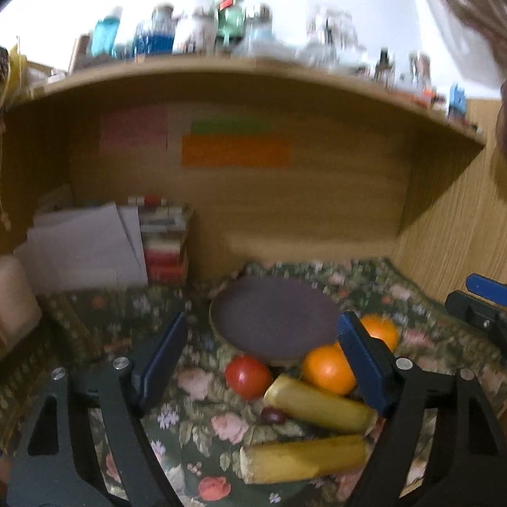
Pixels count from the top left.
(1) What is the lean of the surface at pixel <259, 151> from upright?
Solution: about 2 degrees
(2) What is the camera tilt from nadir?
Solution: about 66 degrees
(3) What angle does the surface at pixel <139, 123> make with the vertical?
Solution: about 1 degree
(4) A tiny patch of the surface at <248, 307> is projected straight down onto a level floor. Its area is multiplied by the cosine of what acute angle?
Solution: about 7 degrees
